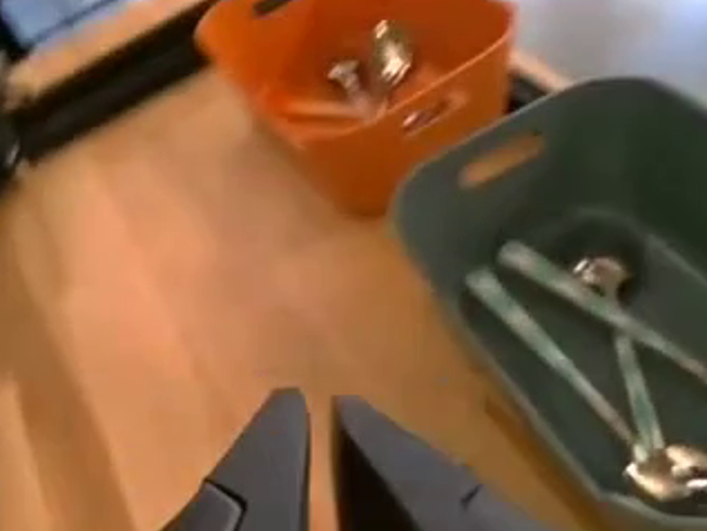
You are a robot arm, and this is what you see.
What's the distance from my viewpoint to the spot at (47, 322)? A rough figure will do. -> around 46cm
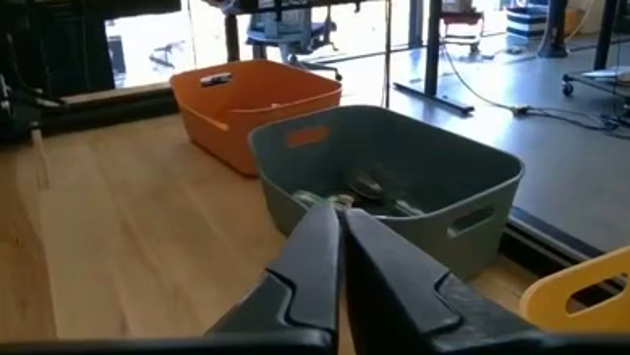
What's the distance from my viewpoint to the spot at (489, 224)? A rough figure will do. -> around 36cm
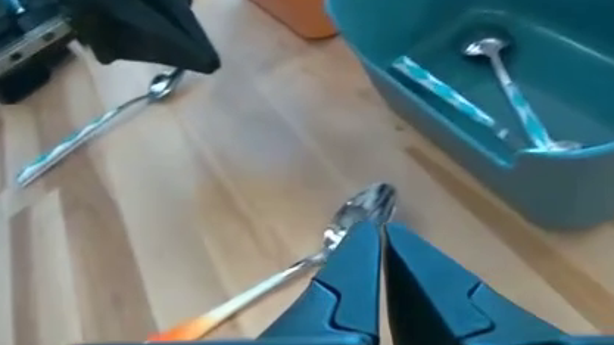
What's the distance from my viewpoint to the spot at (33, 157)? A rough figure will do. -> around 45cm
